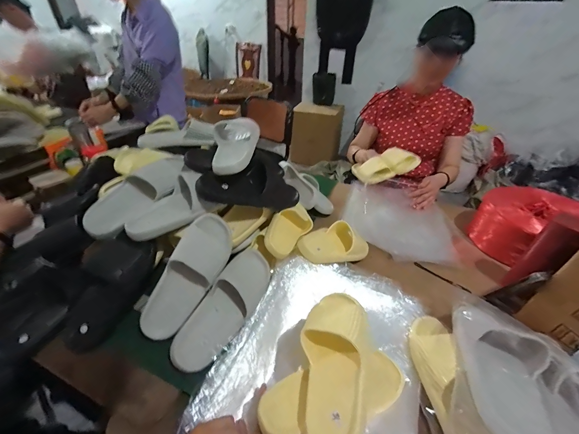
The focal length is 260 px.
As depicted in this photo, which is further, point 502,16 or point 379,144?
point 502,16

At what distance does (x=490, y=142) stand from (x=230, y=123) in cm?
202.2

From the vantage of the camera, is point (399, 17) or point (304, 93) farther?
point (304, 93)

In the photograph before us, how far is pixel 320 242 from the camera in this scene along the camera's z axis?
2.142 feet

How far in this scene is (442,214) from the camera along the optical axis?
890 millimetres

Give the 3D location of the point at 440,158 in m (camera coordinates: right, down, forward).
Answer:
(0.626, -0.245, 1.073)

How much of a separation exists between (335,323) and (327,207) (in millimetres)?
460

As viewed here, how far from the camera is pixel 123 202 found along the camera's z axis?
23.57 inches

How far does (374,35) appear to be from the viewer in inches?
78.84

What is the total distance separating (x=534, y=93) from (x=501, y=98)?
0.183m

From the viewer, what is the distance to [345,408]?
355 mm

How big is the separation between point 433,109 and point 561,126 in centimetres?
154.3

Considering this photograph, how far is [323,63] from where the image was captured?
7.288 ft

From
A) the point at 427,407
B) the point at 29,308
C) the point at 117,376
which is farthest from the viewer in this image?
the point at 29,308

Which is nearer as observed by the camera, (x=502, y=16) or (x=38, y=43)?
(x=38, y=43)

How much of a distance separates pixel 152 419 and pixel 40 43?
1.516m

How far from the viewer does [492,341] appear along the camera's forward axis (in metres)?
0.415

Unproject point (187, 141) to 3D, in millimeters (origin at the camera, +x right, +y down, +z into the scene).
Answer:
(-299, -221, 755)

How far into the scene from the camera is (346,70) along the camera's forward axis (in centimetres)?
218.2

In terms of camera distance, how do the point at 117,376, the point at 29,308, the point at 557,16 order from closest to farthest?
the point at 117,376
the point at 29,308
the point at 557,16

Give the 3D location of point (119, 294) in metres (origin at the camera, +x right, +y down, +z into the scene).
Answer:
(-0.373, 0.169, 0.566)

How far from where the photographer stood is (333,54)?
2132 mm

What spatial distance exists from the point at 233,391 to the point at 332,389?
168 millimetres
